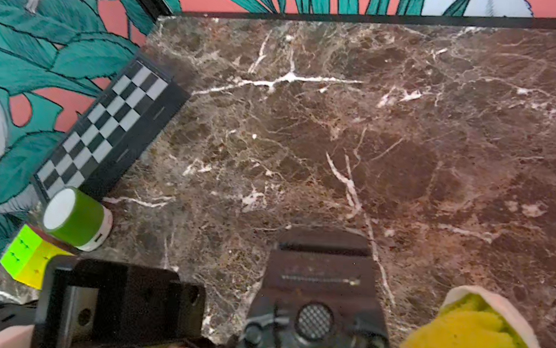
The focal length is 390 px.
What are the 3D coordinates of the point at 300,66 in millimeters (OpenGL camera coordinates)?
(29, 119, -504)

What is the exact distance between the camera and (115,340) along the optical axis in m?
0.136

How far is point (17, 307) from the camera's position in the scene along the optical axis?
16.3 cm

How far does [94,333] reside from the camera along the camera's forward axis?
13.6cm

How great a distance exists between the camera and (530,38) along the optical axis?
0.378m

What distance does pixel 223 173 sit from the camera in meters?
0.471

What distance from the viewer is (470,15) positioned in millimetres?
453

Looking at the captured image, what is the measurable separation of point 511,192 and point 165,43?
0.573 meters

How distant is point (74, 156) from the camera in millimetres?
569

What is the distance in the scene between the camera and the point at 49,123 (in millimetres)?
674

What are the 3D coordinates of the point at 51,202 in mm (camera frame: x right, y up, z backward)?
(-288, -37, -497)

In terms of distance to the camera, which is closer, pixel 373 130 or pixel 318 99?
pixel 373 130

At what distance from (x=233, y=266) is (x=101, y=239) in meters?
0.212

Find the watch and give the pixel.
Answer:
(310, 337)

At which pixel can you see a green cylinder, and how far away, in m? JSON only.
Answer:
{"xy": [75, 217], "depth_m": 0.474}

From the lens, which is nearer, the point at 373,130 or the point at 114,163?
the point at 373,130

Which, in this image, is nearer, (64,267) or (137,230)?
(64,267)

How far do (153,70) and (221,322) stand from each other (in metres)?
0.367

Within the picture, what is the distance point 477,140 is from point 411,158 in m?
0.056

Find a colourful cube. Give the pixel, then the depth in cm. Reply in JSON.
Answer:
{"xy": [28, 254], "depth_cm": 47.2}
